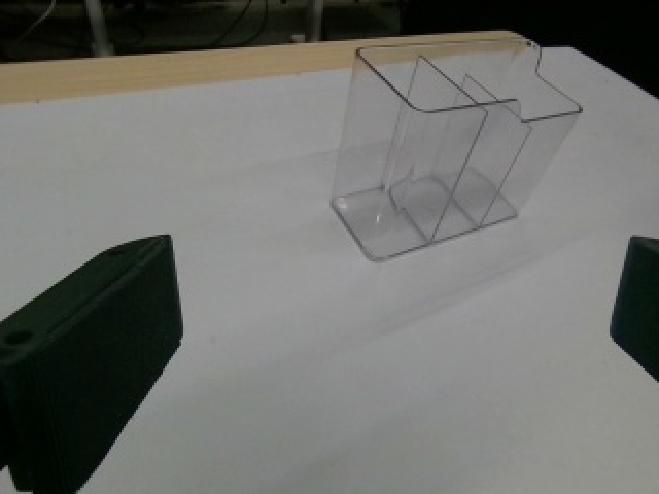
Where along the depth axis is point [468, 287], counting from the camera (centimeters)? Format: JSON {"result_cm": 26.0}
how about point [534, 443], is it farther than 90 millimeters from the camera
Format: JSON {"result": true}
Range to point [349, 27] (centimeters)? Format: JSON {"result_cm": 202.6}
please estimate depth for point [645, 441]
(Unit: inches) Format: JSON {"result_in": 8.1}
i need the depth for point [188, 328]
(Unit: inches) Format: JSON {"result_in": 8.7}
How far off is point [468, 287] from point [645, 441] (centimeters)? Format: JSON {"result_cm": 11.6}
